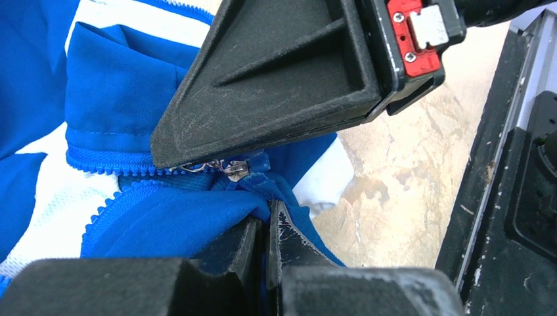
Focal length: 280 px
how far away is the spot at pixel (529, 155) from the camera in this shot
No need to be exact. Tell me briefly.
The distance between the lens and the spot at pixel (529, 155) is 10 inches.
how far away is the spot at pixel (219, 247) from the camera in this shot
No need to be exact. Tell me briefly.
The distance between the lens and the spot at pixel (219, 247) is 3 inches.
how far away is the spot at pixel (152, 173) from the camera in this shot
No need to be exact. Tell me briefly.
The distance between the lens and the spot at pixel (152, 173) is 5 inches.
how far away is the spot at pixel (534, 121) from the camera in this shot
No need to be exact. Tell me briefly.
The distance between the lens and the spot at pixel (534, 121) is 11 inches.
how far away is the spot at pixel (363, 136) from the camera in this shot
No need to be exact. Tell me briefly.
The distance between the lens and the spot at pixel (363, 136) is 10 inches.
